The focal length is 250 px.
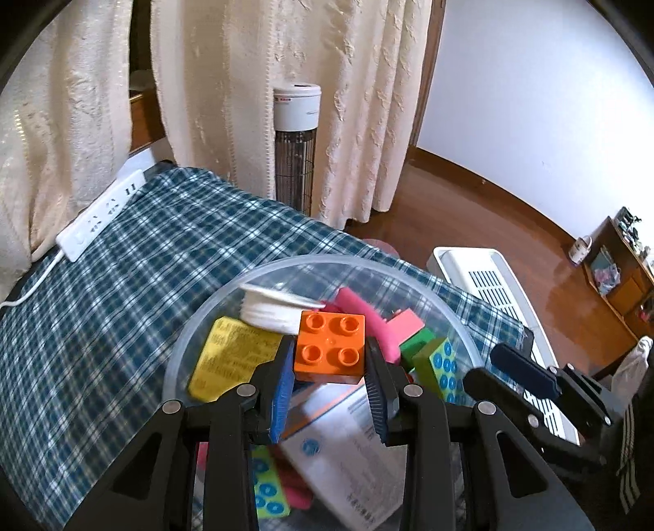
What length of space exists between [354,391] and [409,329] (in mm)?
65

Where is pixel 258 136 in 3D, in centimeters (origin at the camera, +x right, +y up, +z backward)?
(-12.9, 26.1, -40.4)

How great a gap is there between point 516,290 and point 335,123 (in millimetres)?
657

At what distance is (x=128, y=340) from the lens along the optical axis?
173mm

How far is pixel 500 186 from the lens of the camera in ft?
6.118

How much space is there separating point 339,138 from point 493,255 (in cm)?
55.5

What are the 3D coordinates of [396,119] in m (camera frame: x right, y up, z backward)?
(0.327, 0.755, -1.005)

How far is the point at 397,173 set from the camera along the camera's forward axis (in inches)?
50.26

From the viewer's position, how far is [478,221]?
167.3 cm

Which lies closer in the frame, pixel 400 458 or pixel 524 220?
pixel 400 458

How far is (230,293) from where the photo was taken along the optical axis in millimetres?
183

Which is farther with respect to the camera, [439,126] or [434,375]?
[439,126]

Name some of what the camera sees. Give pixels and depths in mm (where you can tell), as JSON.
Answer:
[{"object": "clear bowl", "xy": [229, 302]}, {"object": "orange brick", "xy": [331, 346], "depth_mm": 110}]

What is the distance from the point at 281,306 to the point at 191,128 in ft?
1.502

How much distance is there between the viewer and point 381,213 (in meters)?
1.541

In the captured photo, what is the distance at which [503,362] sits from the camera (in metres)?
0.130

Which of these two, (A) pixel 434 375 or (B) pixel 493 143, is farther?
(B) pixel 493 143

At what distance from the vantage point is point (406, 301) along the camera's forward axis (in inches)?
8.20
